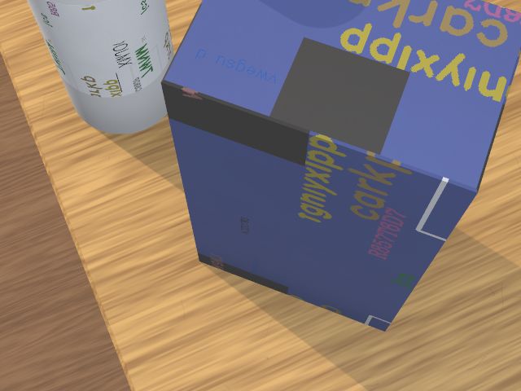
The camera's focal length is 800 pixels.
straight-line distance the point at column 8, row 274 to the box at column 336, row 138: 124.5 cm
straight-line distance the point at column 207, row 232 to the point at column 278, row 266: 3.5 cm
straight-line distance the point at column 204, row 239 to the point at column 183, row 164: 8.0 cm
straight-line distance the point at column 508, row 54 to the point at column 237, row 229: 13.7 cm
